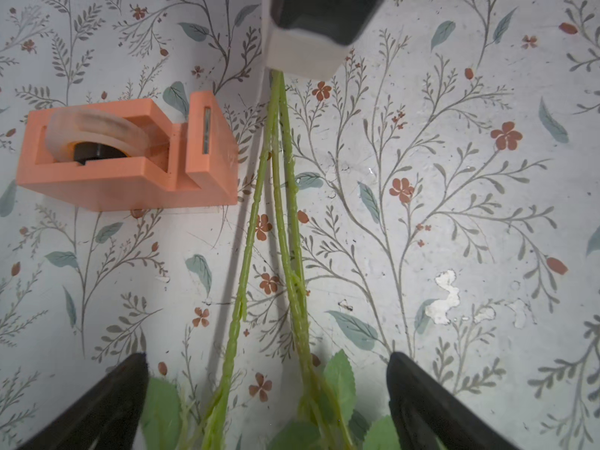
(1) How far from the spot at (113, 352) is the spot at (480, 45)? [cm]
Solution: 31.1 centimeters
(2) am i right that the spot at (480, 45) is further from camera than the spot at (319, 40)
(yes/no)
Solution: yes
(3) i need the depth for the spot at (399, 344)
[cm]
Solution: 15.0 centimeters
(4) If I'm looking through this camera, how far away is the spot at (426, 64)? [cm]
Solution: 18.2 centimeters
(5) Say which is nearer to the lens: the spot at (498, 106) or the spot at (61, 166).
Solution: the spot at (61, 166)
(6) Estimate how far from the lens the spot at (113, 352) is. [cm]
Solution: 15.4 centimeters
